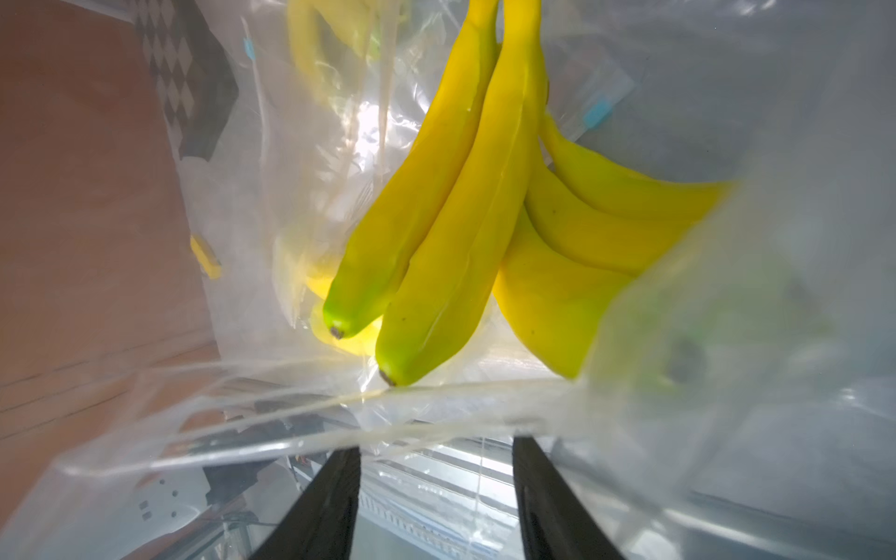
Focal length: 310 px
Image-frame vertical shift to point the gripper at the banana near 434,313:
Up.
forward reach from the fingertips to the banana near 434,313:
2.8 cm.
